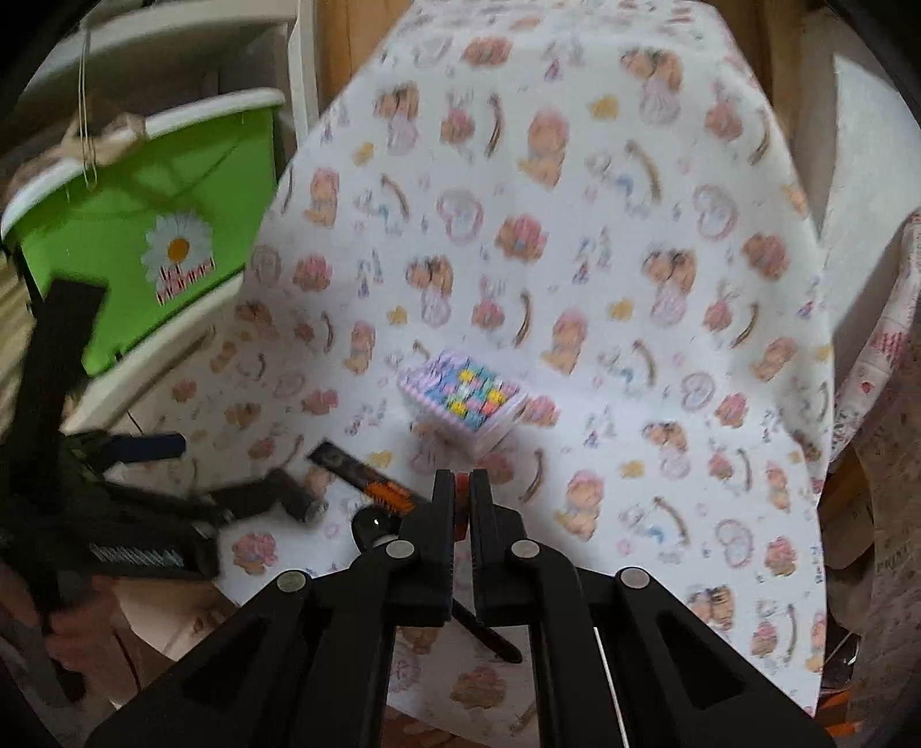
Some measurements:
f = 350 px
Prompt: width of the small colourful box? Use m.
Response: about 0.074 m

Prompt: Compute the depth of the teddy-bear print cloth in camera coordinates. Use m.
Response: about 0.185 m

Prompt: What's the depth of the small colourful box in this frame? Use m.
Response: about 0.228 m

